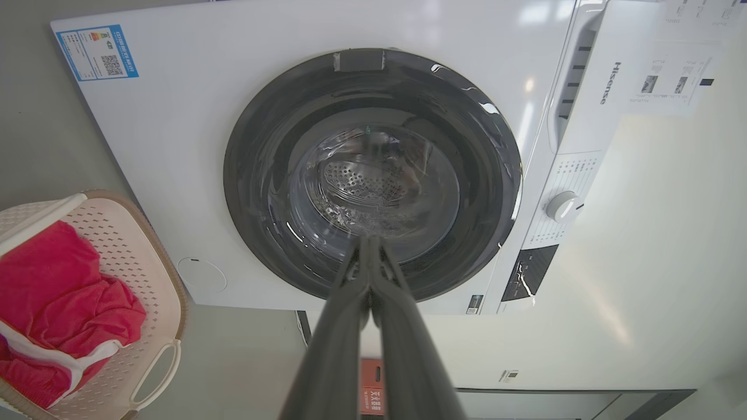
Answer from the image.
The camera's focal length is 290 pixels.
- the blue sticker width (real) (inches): 3.2
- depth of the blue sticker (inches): 17.9
